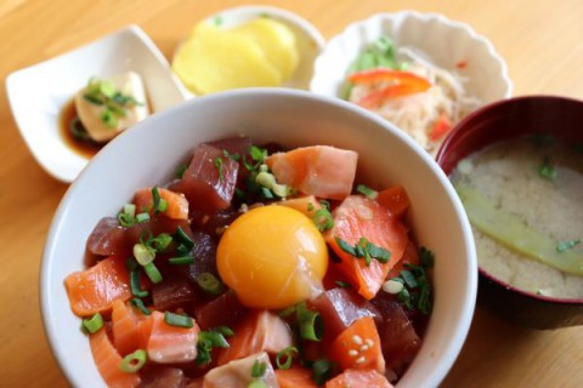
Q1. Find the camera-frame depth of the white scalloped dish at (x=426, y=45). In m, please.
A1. 0.548 m

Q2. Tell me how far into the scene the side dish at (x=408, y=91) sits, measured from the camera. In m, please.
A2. 0.525 m

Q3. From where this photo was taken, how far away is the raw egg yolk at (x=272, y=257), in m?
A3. 0.373 m

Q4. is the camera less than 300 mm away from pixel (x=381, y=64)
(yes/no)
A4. no

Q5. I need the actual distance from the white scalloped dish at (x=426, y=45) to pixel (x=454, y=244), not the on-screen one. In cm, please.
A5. 20.3 cm

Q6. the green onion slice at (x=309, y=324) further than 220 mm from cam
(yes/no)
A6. yes

